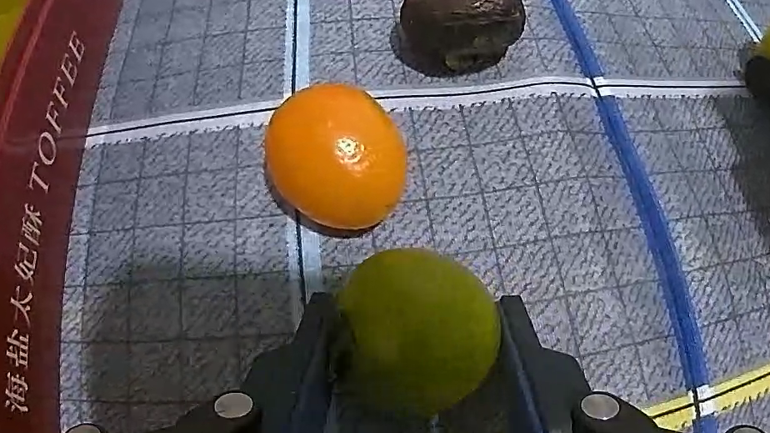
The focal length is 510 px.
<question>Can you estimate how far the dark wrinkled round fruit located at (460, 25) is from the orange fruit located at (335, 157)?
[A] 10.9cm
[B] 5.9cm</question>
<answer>[B] 5.9cm</answer>
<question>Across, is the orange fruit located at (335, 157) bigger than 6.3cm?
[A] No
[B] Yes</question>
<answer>[A] No</answer>
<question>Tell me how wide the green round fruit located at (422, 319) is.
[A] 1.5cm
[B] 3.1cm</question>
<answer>[B] 3.1cm</answer>
